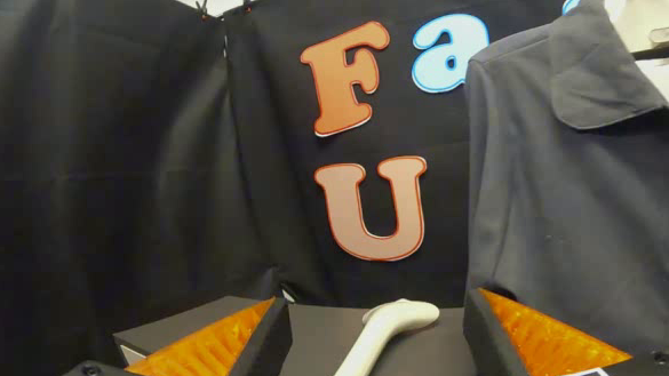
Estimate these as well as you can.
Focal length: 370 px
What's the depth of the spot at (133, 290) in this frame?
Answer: 0.810m.
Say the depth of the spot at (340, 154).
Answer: 1.092m.
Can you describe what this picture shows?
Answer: A gripper with orange ridged fingers is in front of a black cloth backdrop with colourful cut-out letters, with a dark grey collared garment on the right and a curved white object between the fingers.
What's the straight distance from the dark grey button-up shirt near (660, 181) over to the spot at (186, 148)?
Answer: 1.085m.
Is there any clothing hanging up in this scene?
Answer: Yes, there is.
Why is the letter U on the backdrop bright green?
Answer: The U isn't green; it's a pinkish peach colour with a reddish-orange edge.
